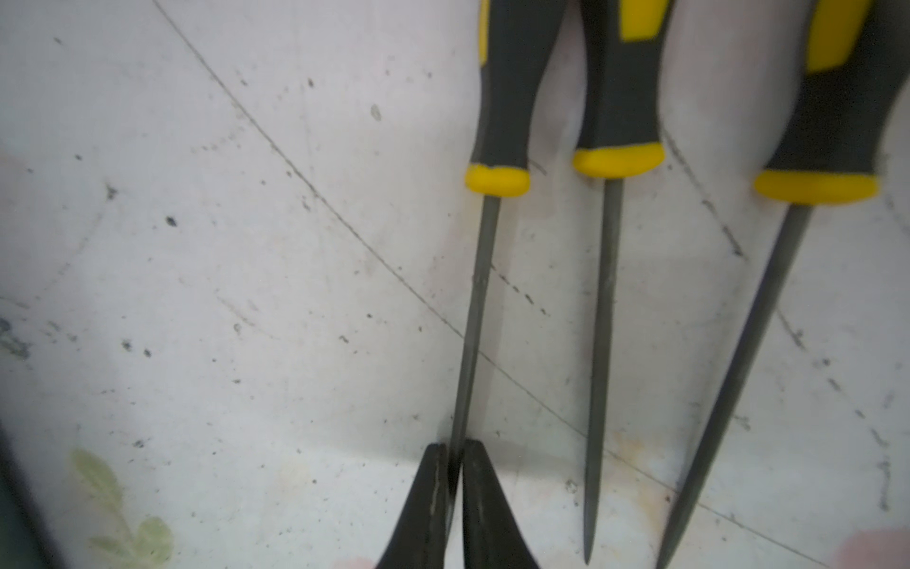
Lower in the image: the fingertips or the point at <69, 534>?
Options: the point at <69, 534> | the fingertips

the point at <69, 534>

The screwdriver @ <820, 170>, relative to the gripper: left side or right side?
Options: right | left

right

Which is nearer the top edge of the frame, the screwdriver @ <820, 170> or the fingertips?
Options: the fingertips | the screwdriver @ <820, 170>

the screwdriver @ <820, 170>

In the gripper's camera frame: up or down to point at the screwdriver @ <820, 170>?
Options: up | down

up

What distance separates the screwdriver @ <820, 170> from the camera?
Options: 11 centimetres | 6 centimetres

6 centimetres

